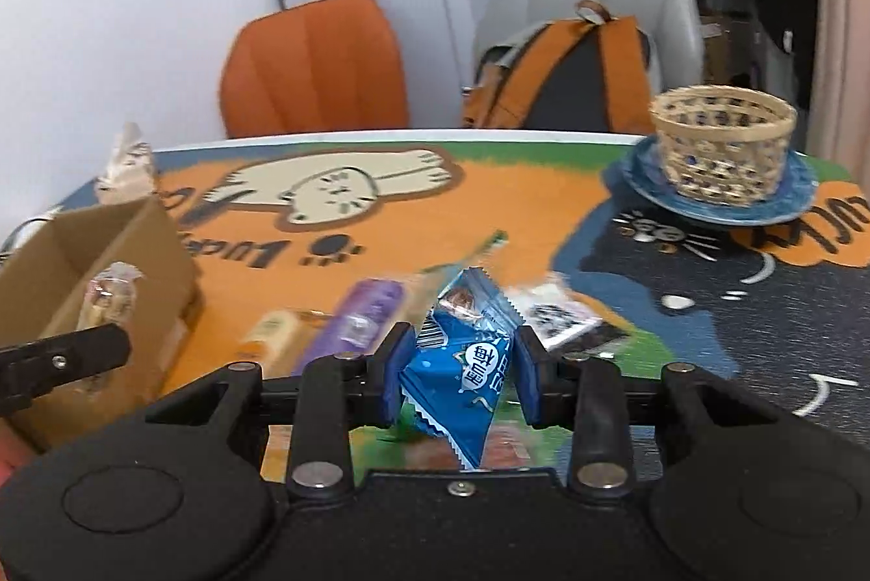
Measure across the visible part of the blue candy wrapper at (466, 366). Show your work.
Real span ≈ 2.5 cm
Opposite edges: (417, 352), (504, 378)
Span in pixels = √((504 - 417)² + (378 - 352)²) = 91 px
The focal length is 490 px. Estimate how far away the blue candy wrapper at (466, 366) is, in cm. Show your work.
Distance = focal length · real span / span in pixels = 490 · 2.5 / 91 = 13.5 cm
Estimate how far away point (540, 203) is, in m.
0.404
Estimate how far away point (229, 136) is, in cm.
111.1
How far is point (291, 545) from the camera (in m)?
0.043
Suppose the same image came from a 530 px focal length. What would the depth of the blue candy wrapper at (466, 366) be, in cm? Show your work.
Distance = focal length · real span / span in pixels = 530 · 2.5 / 91 = 14.6 cm
